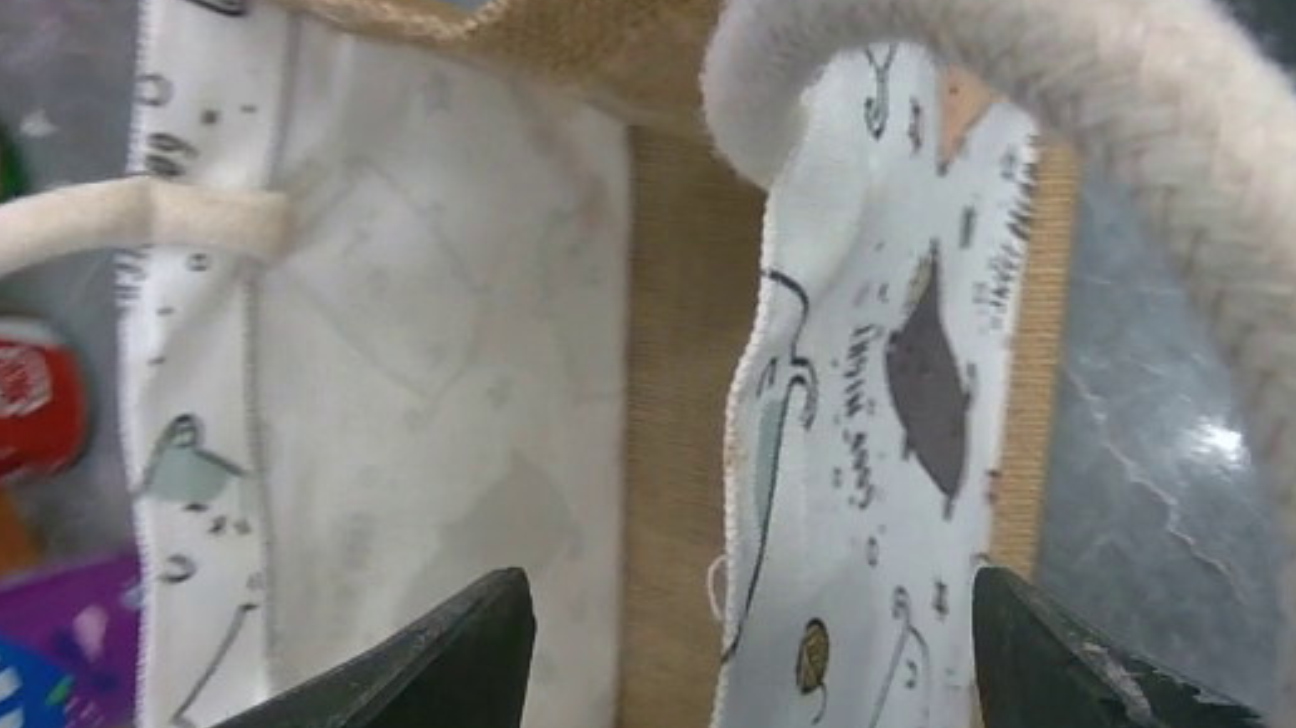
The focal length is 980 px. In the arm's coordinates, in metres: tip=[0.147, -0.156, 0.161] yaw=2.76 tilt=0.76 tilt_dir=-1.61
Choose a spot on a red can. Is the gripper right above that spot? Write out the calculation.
Red can: pixel (13, 382)
Spot straight below the gripper: (905, 442)
Offset right in the picture ~ -0.304 m
Offset up in the picture ~ 0.015 m
Picture right, in the arm's axes = (cos(yaw), sin(yaw)) = (cos(2.76), sin(2.76)) = (-0.928, 0.372)
Picture up, in the arm's axes = (-sin(yaw), cos(yaw)) = (-0.372, -0.928)
Move = offset right * picture right + offset up * picture up = -0.304 * (-0.928, 0.372) + 0.015 * (-0.372, -0.928) = (0.277, -0.127) m
Goal = tip + move = (0.147, -0.156) + (0.277, -0.127) = (0.424, -0.283) m
Length of the move = sqrt(0.277**2 + (-0.127)**2) = 0.305 m
Lined up (within 0.02 m)? 0.305 >= 0.02, so no
